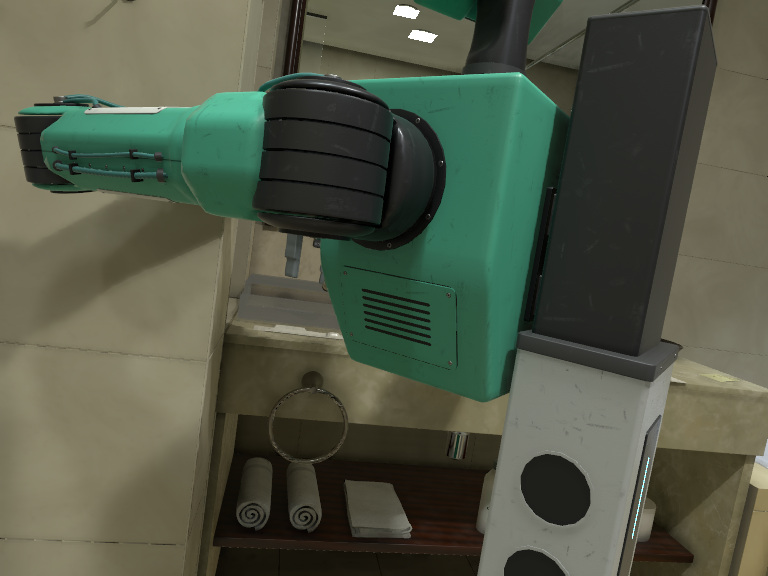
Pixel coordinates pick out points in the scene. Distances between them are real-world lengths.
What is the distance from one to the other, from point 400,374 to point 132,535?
0.628 meters

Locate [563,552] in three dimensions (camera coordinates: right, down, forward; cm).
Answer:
(16.7, 24.6, 50.0)

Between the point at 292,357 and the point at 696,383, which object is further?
the point at 696,383

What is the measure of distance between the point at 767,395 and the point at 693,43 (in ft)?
4.052

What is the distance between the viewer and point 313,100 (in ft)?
1.297

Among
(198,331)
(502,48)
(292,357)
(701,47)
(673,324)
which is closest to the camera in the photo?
(701,47)

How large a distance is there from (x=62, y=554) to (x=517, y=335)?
83.8cm

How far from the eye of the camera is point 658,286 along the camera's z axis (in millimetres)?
507

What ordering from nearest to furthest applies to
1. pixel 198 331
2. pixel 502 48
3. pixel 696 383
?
1. pixel 502 48
2. pixel 198 331
3. pixel 696 383

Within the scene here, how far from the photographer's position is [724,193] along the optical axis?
1.892 m

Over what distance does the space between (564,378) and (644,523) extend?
4.343 ft

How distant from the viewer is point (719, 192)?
188.8 cm

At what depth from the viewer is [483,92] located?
466mm

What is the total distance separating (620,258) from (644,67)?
16.9 cm

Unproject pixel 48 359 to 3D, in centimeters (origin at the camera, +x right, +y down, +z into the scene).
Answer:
(-52.0, 11.1, 83.3)

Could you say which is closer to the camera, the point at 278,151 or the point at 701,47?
the point at 278,151

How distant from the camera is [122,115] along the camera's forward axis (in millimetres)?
538

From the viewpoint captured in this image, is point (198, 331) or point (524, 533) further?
point (198, 331)

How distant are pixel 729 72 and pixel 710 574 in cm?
158.6

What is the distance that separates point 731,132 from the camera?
73.43 inches

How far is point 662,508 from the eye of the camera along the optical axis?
5.428ft

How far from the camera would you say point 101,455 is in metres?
0.866

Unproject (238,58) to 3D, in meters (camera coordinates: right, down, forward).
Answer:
(-0.223, -0.351, 0.822)
